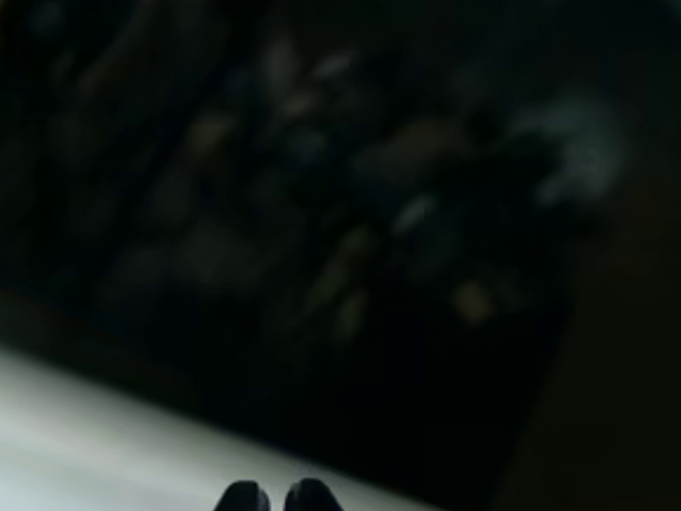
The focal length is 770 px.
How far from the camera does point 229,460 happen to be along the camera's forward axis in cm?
42.9

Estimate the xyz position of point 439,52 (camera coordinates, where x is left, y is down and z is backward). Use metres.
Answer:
(-0.058, -0.121, -0.461)

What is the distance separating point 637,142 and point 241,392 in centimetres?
31.2

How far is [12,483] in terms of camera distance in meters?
0.38

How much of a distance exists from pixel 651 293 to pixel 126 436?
1.291ft

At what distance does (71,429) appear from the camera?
37.5cm

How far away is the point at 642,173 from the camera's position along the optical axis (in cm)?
54.0

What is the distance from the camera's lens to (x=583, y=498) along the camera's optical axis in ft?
2.08

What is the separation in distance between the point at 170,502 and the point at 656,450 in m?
0.42

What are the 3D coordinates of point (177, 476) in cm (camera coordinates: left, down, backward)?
(8.9, 11.9, -40.8)

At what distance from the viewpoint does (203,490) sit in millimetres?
417

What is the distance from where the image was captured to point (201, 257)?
45.6 centimetres

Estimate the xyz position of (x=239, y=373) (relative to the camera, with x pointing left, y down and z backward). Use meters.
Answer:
(0.066, 0.076, -0.491)

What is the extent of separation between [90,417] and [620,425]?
0.42 meters

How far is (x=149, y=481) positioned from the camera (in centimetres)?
40.2

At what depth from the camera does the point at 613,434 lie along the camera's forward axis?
2.035ft
